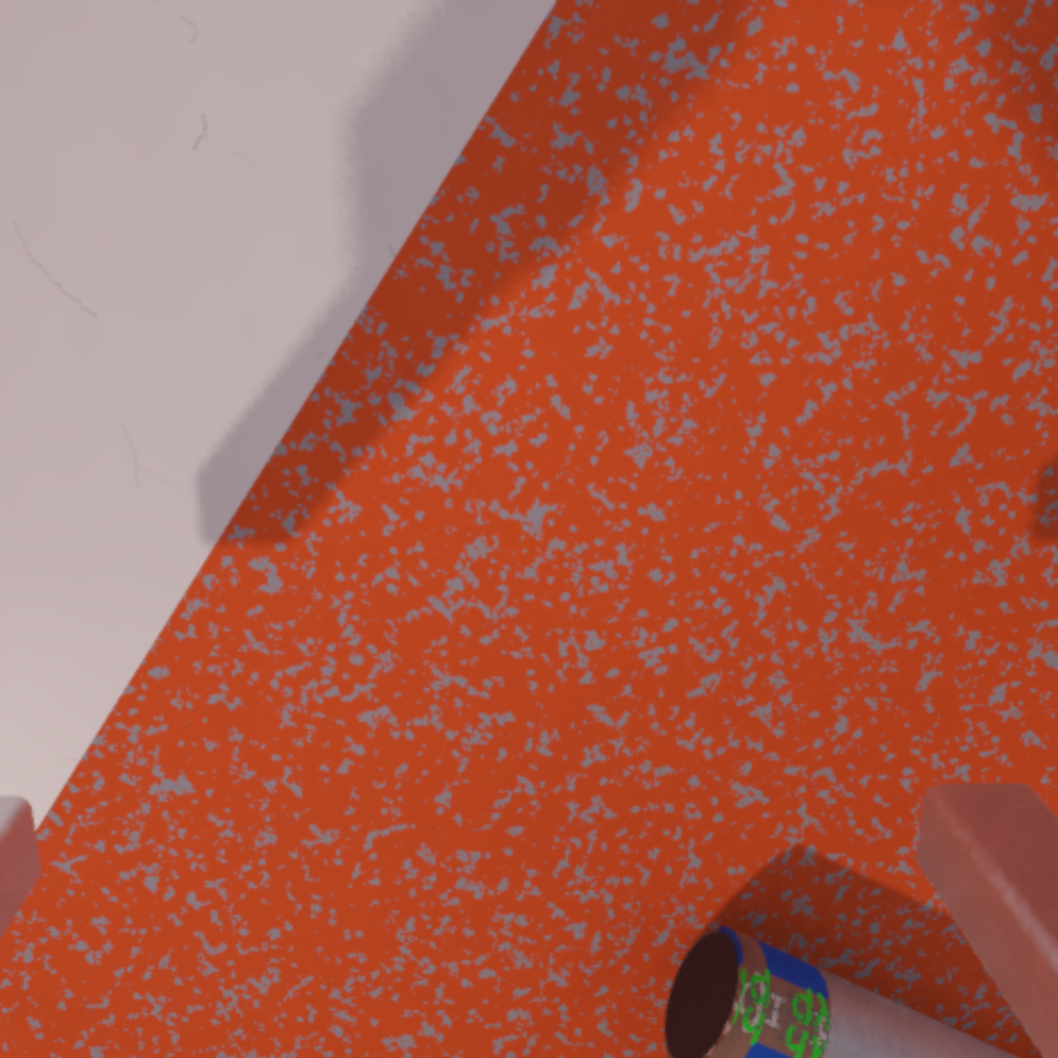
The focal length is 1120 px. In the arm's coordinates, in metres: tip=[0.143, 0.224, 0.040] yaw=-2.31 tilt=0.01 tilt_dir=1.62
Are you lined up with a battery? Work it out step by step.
Battery: at (816, 1029)
Where the gripper would land: (481, 683)
Offset right in the image ≈ 0.045 m
Offset up in the image ≈ -0.044 m
Image right, in the arm's axes = (cos(yaw), sin(yaw)) = (cos(-2.31), sin(-2.31)) = (-0.674, -0.739)
Image up, in the arm's axes = (-sin(yaw), cos(yaw)) = (0.739, -0.674)
Move = offset right × image right + offset up × image up = 0.045 × (-0.674, -0.739) + (-0.044) × (0.739, -0.674) = (-0.063, -0.004) m
Target = tip + move = (0.143, 0.224) + (-0.063, -0.004) = (0.080, 0.220) m
Distance to move = √((-0.063)² + (-0.004)²) = 0.063 m
Lined up (within 0.02 m)? 0.063 ≥ 0.02, so no
